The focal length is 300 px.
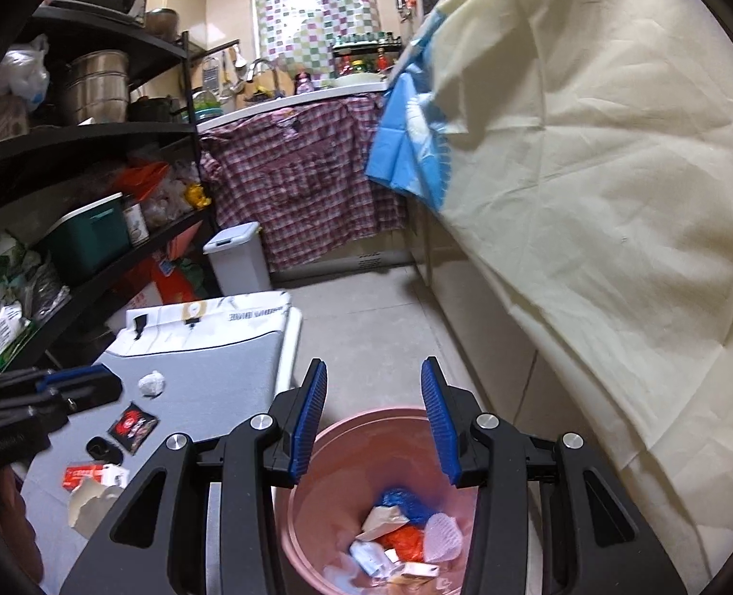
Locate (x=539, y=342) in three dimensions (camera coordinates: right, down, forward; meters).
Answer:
(0.151, 0.040, 0.224)

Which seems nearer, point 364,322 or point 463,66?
point 463,66

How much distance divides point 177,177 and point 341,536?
1.338 m

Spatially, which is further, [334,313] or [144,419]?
[334,313]

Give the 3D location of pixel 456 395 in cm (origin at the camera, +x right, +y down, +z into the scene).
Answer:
(3.0, 3.3, 9.3)

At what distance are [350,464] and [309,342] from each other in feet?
2.108

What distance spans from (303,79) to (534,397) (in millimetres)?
1796

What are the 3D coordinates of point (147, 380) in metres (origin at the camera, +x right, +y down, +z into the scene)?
(-0.335, 0.128, 0.345)

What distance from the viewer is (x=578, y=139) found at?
0.488 feet

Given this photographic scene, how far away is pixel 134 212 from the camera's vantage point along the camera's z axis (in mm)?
632

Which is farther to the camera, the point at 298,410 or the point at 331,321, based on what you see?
the point at 331,321

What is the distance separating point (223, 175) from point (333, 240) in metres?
0.561

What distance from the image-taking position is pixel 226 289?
3.517ft

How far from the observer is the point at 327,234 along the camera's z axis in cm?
121.9

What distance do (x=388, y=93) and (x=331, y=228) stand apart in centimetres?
60.9

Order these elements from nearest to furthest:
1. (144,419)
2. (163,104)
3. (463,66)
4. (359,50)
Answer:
(463,66) < (144,419) < (163,104) < (359,50)

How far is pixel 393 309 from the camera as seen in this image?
3.502 ft

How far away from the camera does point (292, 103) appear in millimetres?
963

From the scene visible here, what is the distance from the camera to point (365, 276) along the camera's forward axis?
4.343 ft

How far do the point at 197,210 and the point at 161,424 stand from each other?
1018mm

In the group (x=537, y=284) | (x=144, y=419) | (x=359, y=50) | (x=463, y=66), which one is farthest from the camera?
(x=359, y=50)

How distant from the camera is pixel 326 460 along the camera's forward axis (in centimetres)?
32.3

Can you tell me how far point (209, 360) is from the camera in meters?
0.415
